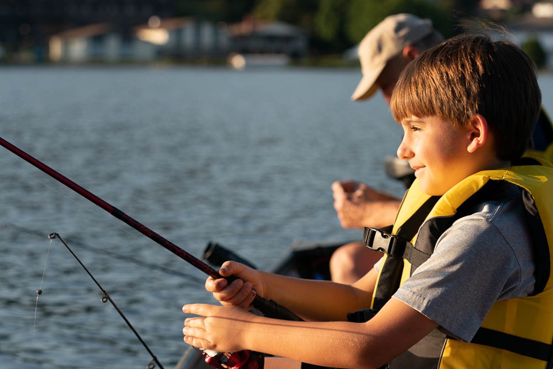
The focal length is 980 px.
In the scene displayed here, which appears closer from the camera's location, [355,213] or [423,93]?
[423,93]

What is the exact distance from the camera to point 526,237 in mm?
2185

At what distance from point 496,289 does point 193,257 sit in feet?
2.96

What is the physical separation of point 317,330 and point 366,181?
13534 millimetres

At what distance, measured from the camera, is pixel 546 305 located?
2222 mm

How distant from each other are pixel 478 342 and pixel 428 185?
41 cm

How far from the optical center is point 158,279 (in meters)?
7.96

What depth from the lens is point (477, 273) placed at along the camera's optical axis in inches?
82.8

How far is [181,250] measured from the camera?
107 inches

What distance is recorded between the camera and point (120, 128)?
80.9 ft

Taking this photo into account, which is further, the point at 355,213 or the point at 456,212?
the point at 355,213

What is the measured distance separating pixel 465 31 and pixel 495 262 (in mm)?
869

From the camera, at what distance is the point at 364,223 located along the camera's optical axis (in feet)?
13.1

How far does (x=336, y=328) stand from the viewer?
7.33 ft

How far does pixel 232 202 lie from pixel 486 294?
10.7 meters

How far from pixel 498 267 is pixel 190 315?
4.75m

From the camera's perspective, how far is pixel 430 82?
2.25 metres

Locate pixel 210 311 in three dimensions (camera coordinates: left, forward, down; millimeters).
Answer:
(161, 2379, 308)

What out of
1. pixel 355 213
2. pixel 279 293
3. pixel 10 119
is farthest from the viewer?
pixel 10 119

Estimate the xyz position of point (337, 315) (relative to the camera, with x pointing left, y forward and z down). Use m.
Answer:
(-0.17, 2.76, 0.37)

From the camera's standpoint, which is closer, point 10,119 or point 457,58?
point 457,58

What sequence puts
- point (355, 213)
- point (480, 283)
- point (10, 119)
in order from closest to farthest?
1. point (480, 283)
2. point (355, 213)
3. point (10, 119)

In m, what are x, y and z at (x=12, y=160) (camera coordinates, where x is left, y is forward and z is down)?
(4.42, 16.27, -0.41)
